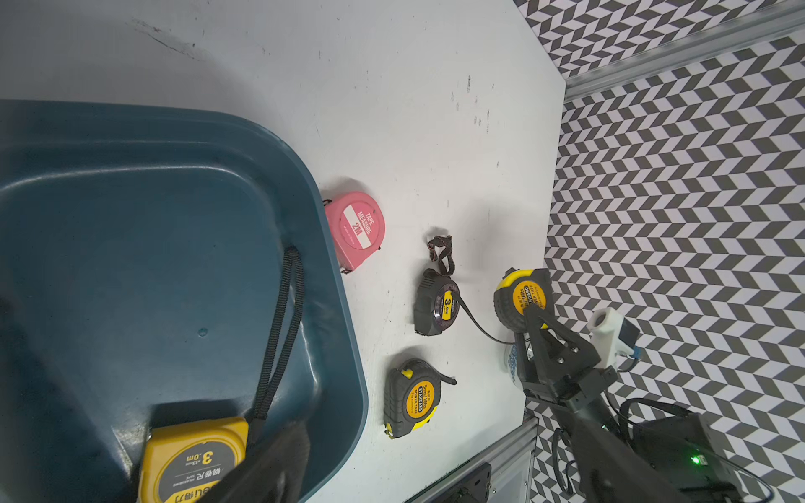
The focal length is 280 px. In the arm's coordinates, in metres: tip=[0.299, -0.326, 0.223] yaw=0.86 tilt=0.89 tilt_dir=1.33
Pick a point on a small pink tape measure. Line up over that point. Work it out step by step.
Small pink tape measure: at (356, 221)
Spot straight below the gripper: (239, 313)
Offset right in the picture ≈ 0.102 m
Offset up in the picture ≈ 0.071 m
Picture right, in the arm's axes = (cos(yaw), sin(yaw)) = (cos(0.86), sin(0.86)) = (0.652, 0.758)
Picture up, in the arm's axes = (-sin(yaw), cos(yaw)) = (-0.758, 0.652)
Move = offset right × picture right + offset up × picture up = 0.102 × (0.652, 0.758) + 0.071 × (-0.758, 0.652) = (0.013, 0.124) m
Goal = tip + move = (0.299, -0.326) + (0.013, 0.124) = (0.312, -0.202) m
Distance to move = √(0.013² + 0.124²) = 0.125 m
Lined up before the move (within 0.02 m)? 0.125 ≥ 0.02, so no
